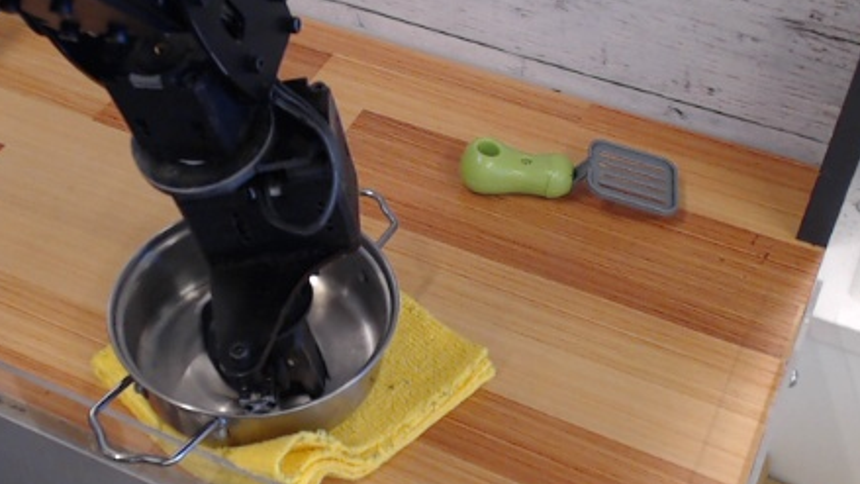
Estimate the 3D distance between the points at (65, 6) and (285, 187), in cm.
9.6
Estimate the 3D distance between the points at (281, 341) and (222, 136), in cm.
7.4
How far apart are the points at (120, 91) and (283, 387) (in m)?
0.13
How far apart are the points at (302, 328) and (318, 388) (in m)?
0.03
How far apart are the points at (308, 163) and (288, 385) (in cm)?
9.9
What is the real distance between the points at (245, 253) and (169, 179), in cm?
4.3
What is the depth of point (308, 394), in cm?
39.5
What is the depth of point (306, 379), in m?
0.37
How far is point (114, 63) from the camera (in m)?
0.30
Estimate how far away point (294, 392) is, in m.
0.39
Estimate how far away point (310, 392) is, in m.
0.38
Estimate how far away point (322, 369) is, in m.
0.38
